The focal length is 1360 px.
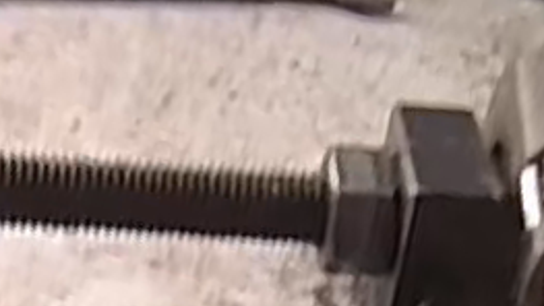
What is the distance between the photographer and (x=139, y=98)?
20.06 inches

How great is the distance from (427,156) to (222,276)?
83 millimetres

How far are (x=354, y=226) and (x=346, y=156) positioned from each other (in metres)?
0.022

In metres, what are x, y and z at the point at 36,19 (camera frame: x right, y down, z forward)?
(-0.095, -0.054, 0.553)

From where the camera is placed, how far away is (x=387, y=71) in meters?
0.545

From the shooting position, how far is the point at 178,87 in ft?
1.700

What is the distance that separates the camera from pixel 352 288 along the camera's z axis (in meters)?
0.425

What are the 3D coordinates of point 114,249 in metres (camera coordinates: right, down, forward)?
(-0.050, 0.030, 0.430)

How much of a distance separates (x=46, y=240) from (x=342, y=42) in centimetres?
18.0

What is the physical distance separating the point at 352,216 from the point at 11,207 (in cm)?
9.6

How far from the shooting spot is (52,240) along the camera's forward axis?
431mm

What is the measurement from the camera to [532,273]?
1.170 feet

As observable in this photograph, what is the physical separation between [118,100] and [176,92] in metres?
0.023

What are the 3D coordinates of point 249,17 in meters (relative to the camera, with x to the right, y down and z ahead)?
(-0.010, -0.056, 0.570)

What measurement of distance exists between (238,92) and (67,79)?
0.065m

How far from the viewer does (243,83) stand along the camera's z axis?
52.6 cm

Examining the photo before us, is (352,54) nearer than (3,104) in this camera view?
No

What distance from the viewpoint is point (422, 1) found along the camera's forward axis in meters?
0.600

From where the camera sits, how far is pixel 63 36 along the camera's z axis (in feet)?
1.780
